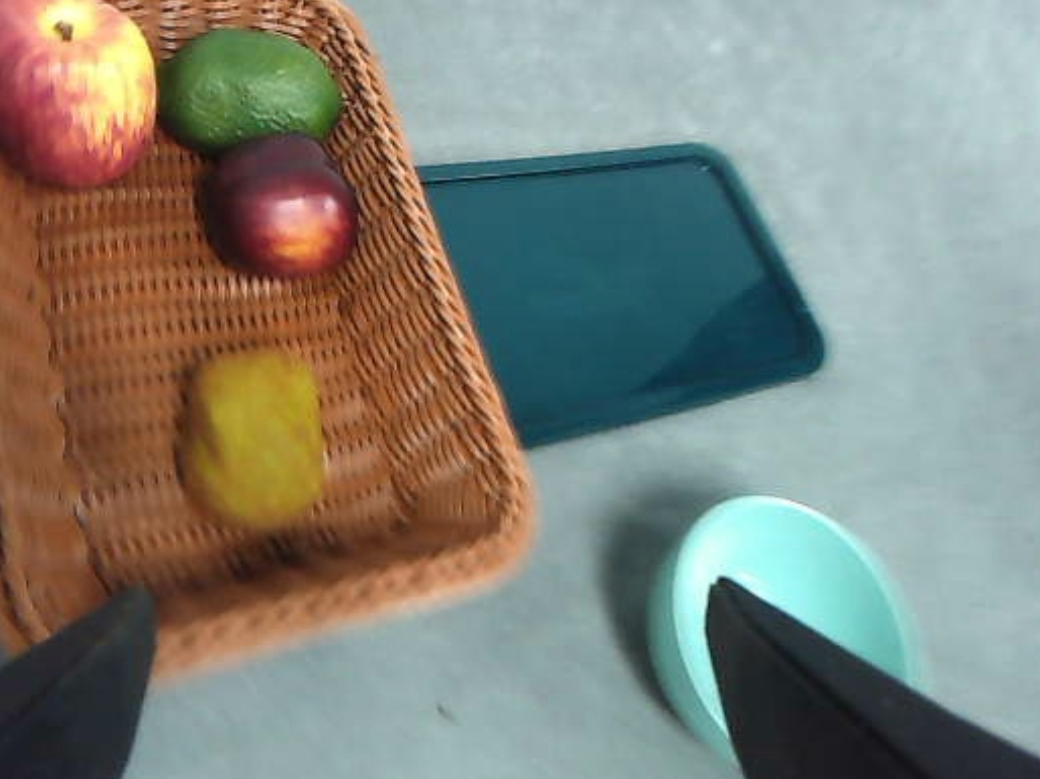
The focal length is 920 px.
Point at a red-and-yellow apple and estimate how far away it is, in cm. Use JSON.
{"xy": [65, 81], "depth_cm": 35.2}
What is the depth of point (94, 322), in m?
0.382
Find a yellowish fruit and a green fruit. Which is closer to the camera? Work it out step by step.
Yellowish fruit: at (253, 436), depth ≈ 33.5 cm
Green fruit: at (251, 88), depth ≈ 40.0 cm
Depths: 33.5 < 40.0
Answer: yellowish fruit
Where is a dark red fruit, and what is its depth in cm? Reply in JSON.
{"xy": [282, 205], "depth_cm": 37.7}
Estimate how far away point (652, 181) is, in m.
0.556
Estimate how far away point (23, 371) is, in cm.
34.4
